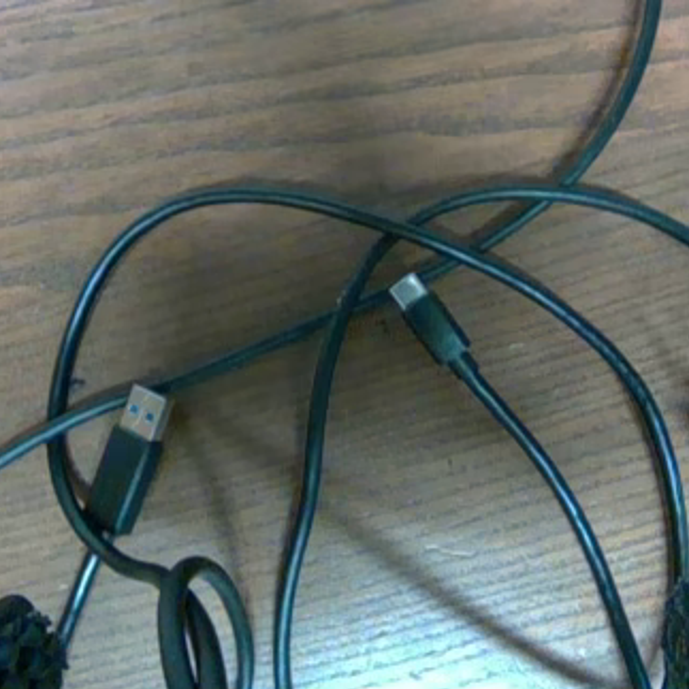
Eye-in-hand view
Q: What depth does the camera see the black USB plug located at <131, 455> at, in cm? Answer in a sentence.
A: The distance between the lens and the black USB plug located at <131, 455> is 18.3 cm.
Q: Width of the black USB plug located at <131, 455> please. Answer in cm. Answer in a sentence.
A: In reality, the black USB plug located at <131, 455> is 1.5 cm wide.
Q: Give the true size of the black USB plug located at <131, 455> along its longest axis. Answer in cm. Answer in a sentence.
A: The estimate for the length of the black USB plug located at <131, 455> is 3.9 cm.
